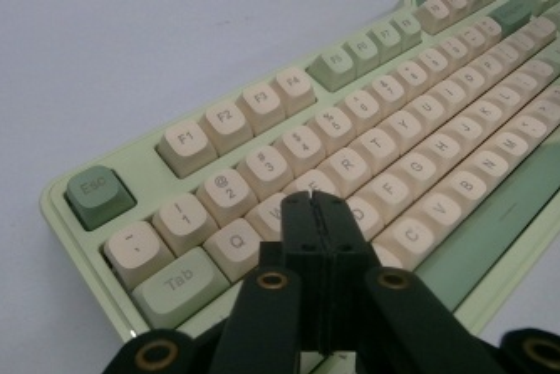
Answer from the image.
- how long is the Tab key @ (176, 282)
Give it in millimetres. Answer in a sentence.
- From one end to the other, the Tab key @ (176, 282) is roughly 28 mm.
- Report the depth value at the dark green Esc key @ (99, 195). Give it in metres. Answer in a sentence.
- The camera is separated from the dark green Esc key @ (99, 195) by 0.131 m.
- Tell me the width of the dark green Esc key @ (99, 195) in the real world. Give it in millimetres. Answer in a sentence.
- Width-wise, the dark green Esc key @ (99, 195) comes in at 20 mm.
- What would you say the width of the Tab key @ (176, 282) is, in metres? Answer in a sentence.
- The Tab key @ (176, 282) is approximately 0.017 m in width.
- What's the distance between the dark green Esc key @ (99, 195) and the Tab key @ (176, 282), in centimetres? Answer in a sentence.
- The dark green Esc key @ (99, 195) and the Tab key @ (176, 282) are 4.3 cm apart.
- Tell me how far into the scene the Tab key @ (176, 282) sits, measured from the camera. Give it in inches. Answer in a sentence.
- The distance between the lens and the Tab key @ (176, 282) is 4.8 in.
